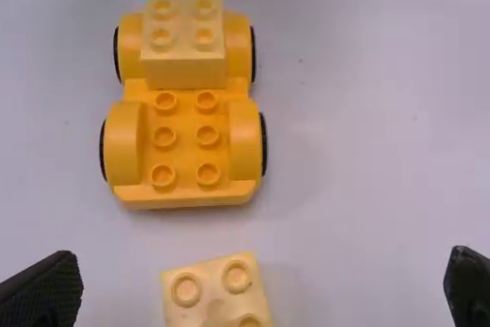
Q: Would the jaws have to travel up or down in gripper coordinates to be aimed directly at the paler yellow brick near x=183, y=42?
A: Up.
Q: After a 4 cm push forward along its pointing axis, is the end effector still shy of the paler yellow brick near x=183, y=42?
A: Yes.
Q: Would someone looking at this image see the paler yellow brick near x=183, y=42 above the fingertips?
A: Yes.
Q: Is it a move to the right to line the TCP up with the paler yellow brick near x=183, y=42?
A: No.
